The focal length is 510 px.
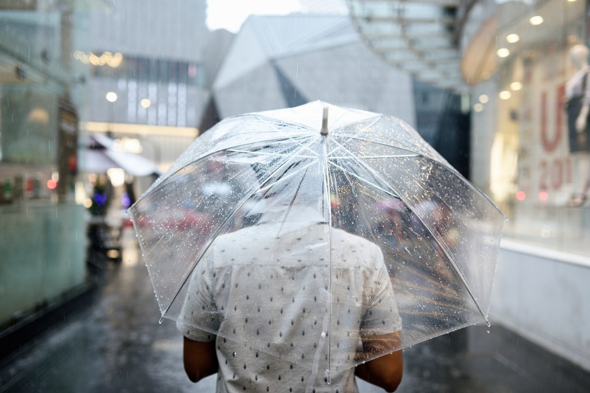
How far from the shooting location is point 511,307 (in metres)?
7.59

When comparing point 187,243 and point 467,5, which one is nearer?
point 187,243

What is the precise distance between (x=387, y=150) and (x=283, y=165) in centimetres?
46

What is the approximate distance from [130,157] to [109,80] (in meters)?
38.1

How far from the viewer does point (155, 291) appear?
2.02m

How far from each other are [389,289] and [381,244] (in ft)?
0.59

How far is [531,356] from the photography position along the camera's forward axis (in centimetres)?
616

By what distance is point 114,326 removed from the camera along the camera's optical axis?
23.5 ft

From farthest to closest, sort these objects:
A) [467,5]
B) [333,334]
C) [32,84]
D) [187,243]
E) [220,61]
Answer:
[220,61] → [467,5] → [32,84] → [187,243] → [333,334]

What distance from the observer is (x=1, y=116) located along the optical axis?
6301mm

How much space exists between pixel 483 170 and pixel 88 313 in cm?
811

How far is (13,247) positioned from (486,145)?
9.02 m

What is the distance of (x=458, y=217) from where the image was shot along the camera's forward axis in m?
2.24

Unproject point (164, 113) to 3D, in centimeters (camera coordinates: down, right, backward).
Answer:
(-734, -1149, -4506)

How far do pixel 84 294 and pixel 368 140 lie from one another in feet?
26.1

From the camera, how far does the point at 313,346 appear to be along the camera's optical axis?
170 centimetres

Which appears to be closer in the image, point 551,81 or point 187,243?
point 187,243

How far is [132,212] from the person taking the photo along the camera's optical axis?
2.20 meters

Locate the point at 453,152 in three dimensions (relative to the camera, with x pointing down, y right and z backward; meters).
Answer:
(-2.60, 9.38, -30.22)

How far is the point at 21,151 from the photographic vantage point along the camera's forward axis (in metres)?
6.82

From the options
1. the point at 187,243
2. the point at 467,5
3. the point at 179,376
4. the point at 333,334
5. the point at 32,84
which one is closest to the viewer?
the point at 333,334

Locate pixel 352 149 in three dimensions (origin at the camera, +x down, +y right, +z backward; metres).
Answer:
(-0.19, 0.23, -2.01)
